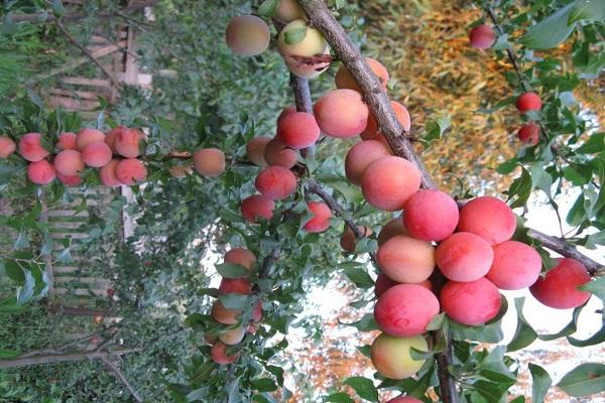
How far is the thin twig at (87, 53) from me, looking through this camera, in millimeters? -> Roughly 3277 millimeters from the viewpoint.
